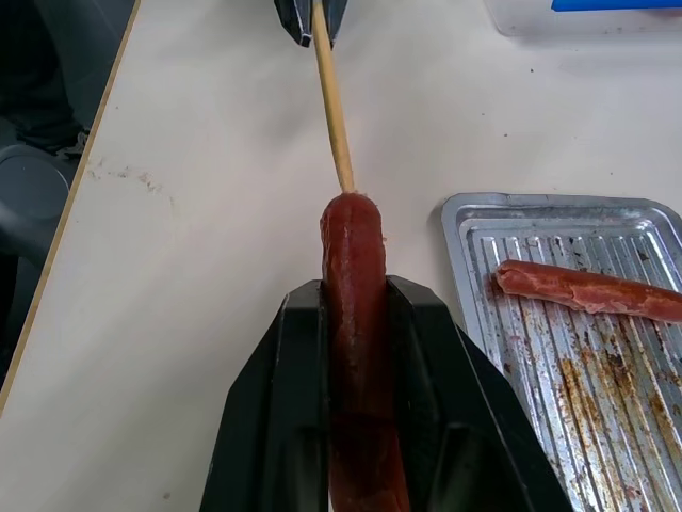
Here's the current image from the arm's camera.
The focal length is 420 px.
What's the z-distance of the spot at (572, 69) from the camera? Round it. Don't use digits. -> twenty-nine centimetres
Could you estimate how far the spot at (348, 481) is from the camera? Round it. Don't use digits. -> eight centimetres
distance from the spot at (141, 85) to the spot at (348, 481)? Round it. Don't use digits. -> twenty-four centimetres
